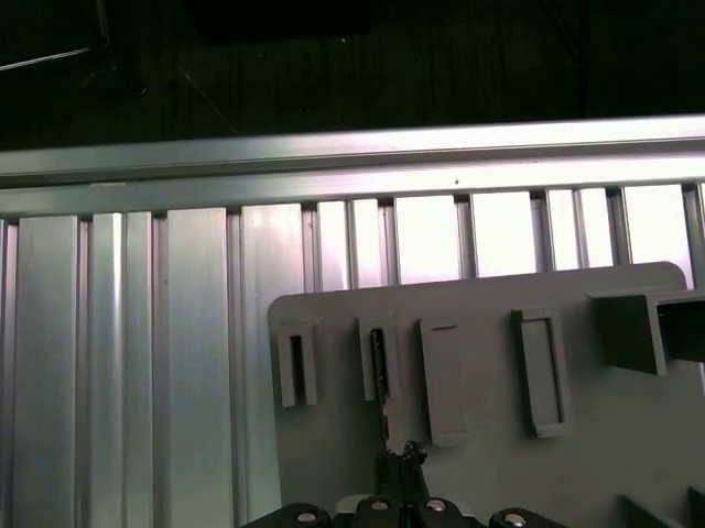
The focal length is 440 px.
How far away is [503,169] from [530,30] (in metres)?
1.103

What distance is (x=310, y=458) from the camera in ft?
0.689

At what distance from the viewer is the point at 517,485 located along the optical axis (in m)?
0.208

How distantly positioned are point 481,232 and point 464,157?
0.040 meters

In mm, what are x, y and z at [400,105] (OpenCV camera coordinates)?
(119, -408, 1081)

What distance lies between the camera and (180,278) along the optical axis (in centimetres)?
21.9

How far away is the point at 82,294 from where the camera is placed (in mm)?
217

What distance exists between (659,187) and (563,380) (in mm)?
116

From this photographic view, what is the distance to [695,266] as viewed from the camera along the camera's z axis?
0.734ft

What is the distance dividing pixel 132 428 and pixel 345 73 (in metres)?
1.052

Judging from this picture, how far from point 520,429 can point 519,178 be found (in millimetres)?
126

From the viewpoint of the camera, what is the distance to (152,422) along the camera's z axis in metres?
0.214

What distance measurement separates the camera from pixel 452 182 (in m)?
0.224

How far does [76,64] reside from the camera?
1097mm

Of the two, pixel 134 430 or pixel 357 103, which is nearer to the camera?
pixel 134 430

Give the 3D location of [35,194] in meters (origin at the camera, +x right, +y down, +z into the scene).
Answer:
(-0.162, -0.038, 0.221)

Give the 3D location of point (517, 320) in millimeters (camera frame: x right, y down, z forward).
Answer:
(79, 25, 210)

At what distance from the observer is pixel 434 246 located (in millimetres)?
222

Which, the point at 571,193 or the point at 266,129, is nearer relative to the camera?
the point at 571,193

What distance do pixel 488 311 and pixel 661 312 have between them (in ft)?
0.276

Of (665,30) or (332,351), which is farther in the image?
(665,30)
